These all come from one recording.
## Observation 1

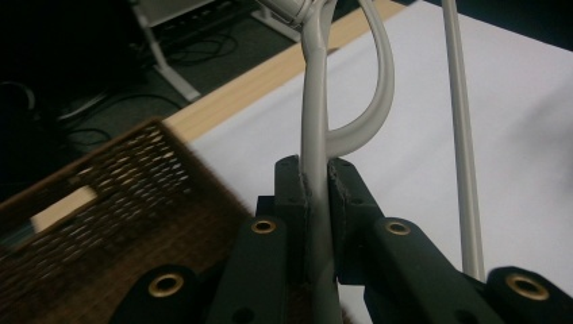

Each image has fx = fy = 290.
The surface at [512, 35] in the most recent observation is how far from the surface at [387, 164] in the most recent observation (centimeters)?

38.7 centimetres

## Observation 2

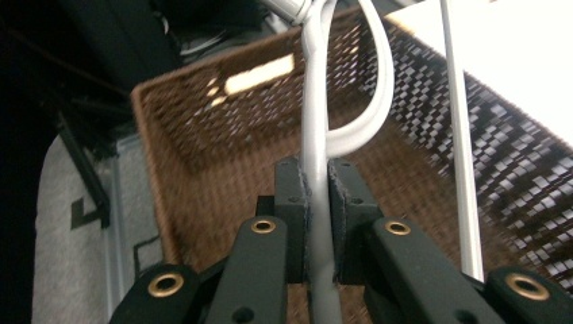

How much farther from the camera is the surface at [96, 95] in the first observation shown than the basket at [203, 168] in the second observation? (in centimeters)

121.5 centimetres

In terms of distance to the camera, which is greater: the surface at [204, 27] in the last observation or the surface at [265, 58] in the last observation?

The surface at [204, 27] in the last observation

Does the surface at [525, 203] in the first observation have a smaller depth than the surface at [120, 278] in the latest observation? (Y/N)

Y

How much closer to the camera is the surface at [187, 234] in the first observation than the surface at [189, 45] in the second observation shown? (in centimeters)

139.7 centimetres

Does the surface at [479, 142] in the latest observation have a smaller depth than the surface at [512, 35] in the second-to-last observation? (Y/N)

Y

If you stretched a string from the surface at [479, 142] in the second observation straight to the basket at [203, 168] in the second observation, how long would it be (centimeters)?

29.2 centimetres

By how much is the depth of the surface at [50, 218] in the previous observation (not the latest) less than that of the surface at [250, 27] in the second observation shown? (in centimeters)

123.5 centimetres

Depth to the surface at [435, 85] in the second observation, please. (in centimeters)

27.6 centimetres

